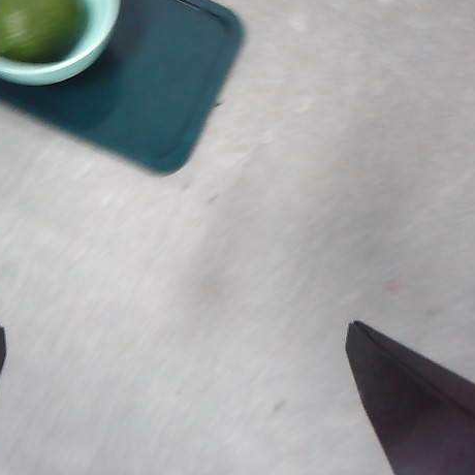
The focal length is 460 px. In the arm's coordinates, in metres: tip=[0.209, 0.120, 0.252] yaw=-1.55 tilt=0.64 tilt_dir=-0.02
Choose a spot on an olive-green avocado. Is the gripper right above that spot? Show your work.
Olive-green avocado: at (33, 18)
Spot straight below the gripper: (162, 349)
Gap right in the picture ≈ -0.097 m
Gap up in the picture ≈ 0.227 m
Picture right, in the arm's axes = (cos(yaw), sin(yaw)) = (cos(-1.55), sin(-1.55)) = (0.021, -1.000)
Picture up, in the arm's axes = (-sin(yaw), cos(yaw)) = (1.000, 0.021)
Move = gap right × picture right + gap up × picture up = -0.097 × (0.021, -1.000) + 0.227 × (1.000, 0.021) = (0.225, 0.102) m
Target = tip + move = (0.209, 0.120) + (0.225, 0.102) = (0.434, 0.222) m
Distance to move = √(0.225² + 0.102²) = 0.247 m
Lined up (within 0.02 m)? 0.247 ≥ 0.02, so no
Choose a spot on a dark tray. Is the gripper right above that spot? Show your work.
Dark tray: at (162, 82)
Spot straight below the gripper: (162, 349)
Gap right in the picture ≈ -0.004 m
Gap up in the picture ≈ 0.218 m
Picture right, in the arm's axes = (cos(yaw), sin(yaw)) = (cos(-1.55), sin(-1.55)) = (0.021, -1.000)
Picture up, in the arm's axes = (-sin(yaw), cos(yaw)) = (1.000, 0.021)
Move = gap right × picture right + gap up × picture up = -0.004 × (0.021, -1.000) + 0.218 × (1.000, 0.021) = (0.218, 0.009) m
Target = tip + move = (0.209, 0.120) + (0.218, 0.009) = (0.427, 0.129) m
Distance to move = √(0.218² + 0.009²) = 0.218 m
Lined up (within 0.02 m)? 0.218 ≥ 0.02, so no
